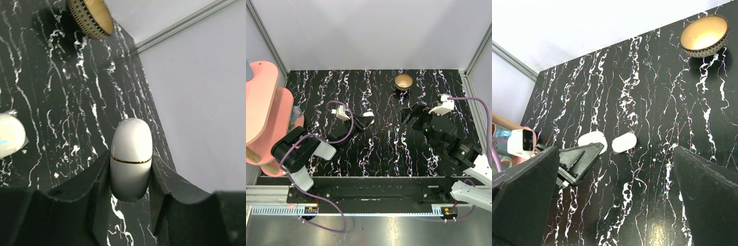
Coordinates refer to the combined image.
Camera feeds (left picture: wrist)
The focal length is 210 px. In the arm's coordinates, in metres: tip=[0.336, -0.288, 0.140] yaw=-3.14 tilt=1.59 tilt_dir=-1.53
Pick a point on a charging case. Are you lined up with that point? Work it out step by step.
Charging case: pixel (132, 140)
Going straight down, the gripper lands at: (15, 195)
Error right in the picture ≈ -0.032 m (as if seen from straight overhead; perspective puts the point's pixel right of the landing spot)
Error up in the picture ≈ -0.018 m (as if seen from straight overhead; perspective puts the point's pixel above the landing spot)
Picture right, in the arm's axes = (cos(yaw), sin(yaw)) = (cos(-3.14), sin(-3.14)) = (-1.000, -0.002)
Picture up, in the arm's axes = (-sin(yaw), cos(yaw)) = (0.002, -1.000)
Move = error right × picture right + error up × picture up = -0.032 × (-1.000, -0.002) + (-0.018) × (0.002, -1.000) = (0.032, 0.018) m
Target = tip + move = (0.336, -0.288) + (0.032, 0.018) = (0.368, -0.270) m
Distance to move = √(0.032² + 0.018²) = 0.037 m
Lined up (within 0.02 m)? 0.037 ≥ 0.02, so no
